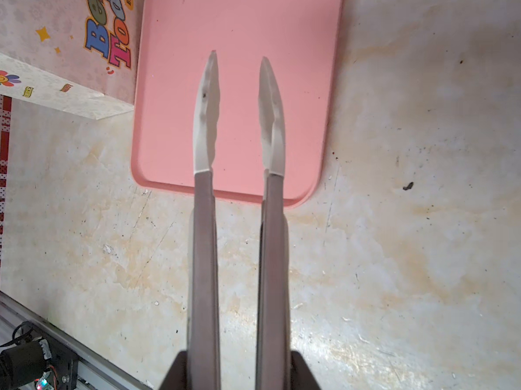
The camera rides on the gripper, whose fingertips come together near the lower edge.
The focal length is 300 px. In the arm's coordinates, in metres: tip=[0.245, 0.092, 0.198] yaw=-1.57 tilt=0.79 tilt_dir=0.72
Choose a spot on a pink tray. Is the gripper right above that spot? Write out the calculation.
Pink tray: pixel (246, 2)
Going straight down, the gripper lands at: (351, 283)
Offset right in the picture ≈ -0.096 m
Offset up in the picture ≈ 0.275 m
Picture right, in the arm's axes = (cos(yaw), sin(yaw)) = (cos(-1.57), sin(-1.57)) = (0.001, -1.000)
Picture up, in the arm's axes = (-sin(yaw), cos(yaw)) = (1.000, 0.001)
Move = offset right × picture right + offset up × picture up = -0.096 × (0.001, -1.000) + 0.275 × (1.000, 0.001) = (0.275, 0.096) m
Target = tip + move = (0.245, 0.092) + (0.275, 0.096) = (0.520, 0.188) m
Distance to move = √(0.275² + 0.096²) = 0.291 m
Lined up (within 0.02 m)? 0.291 ≥ 0.02, so no
